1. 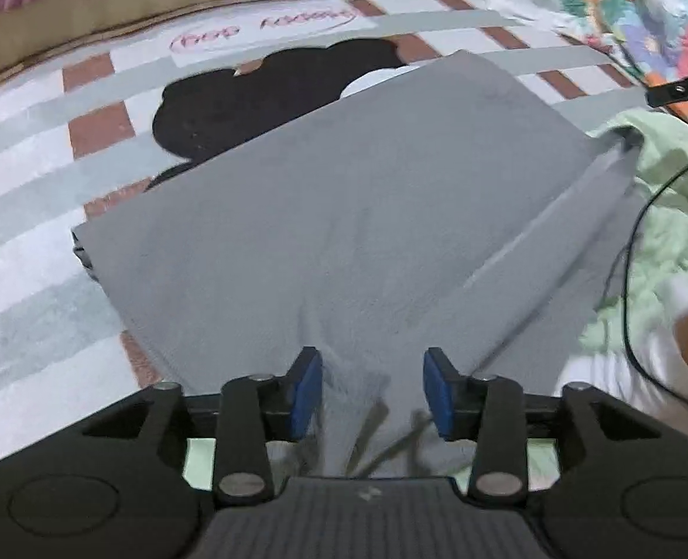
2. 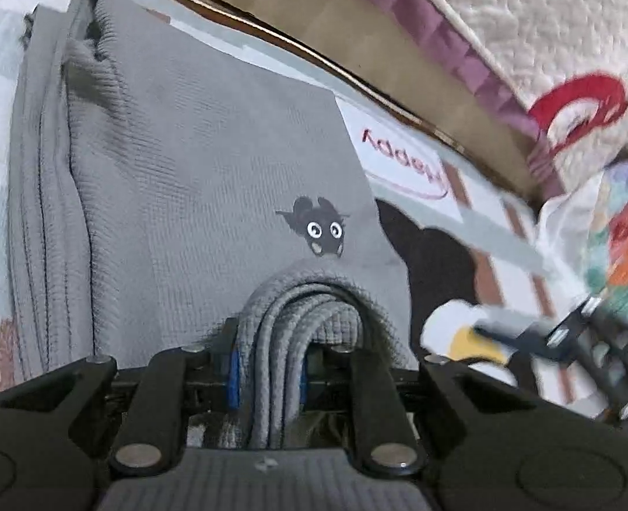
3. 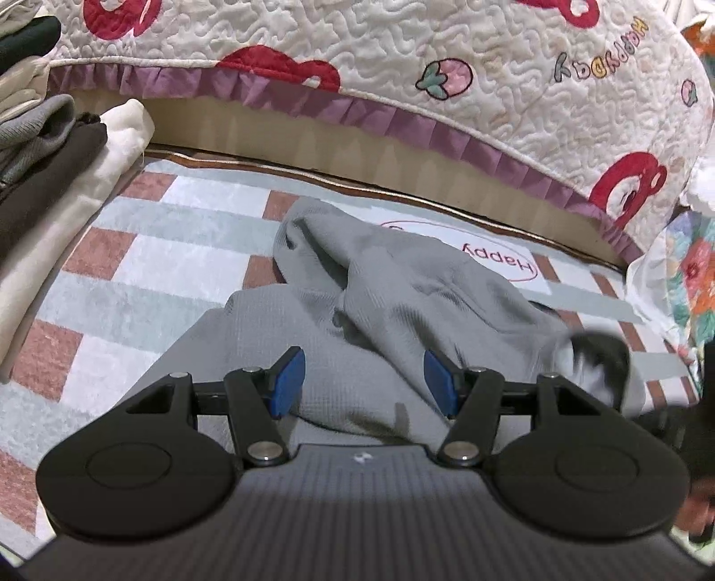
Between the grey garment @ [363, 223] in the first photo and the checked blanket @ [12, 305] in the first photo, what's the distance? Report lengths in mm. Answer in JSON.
{"result_mm": 302}
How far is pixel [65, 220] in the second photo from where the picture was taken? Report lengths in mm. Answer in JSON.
{"result_mm": 147}
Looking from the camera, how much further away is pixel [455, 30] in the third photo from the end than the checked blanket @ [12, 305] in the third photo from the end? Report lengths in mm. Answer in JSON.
{"result_mm": 314}
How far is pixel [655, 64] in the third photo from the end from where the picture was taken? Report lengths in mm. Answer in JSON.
{"result_mm": 615}
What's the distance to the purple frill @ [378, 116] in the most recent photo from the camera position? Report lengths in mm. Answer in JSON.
{"result_mm": 427}
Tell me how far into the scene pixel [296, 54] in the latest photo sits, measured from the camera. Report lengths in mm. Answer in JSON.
{"result_mm": 349}
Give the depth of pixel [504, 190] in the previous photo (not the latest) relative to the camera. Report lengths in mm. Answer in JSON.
{"result_mm": 695}
